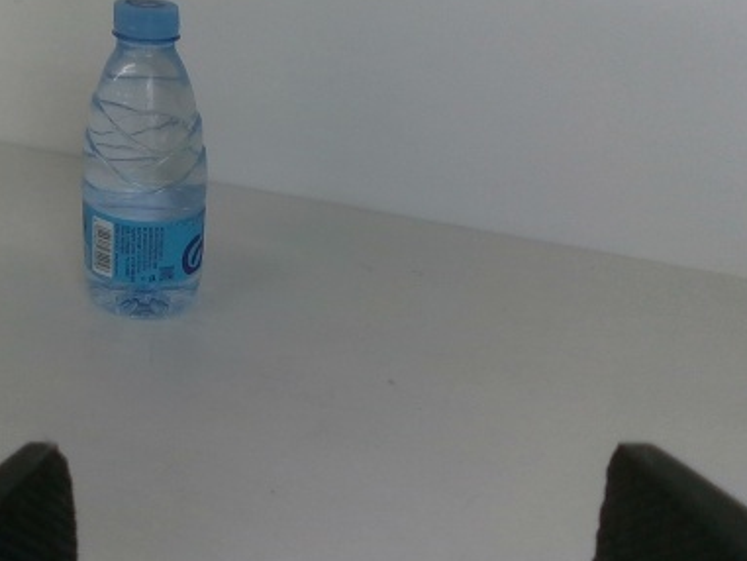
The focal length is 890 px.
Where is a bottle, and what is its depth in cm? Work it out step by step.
Pixel: (146, 173)
Edge pixels: (138, 317), (153, 1)
Apparent size = √((153 - 138)² + (317 - 1)²) = 316 px
Real size ≈ 16.4 cm
Depth = focal length × real size / apparent size = 890 × 16.4 / 316 = 46.2 cm
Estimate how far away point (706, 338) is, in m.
0.54
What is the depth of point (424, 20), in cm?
59.2
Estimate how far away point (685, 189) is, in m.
0.61
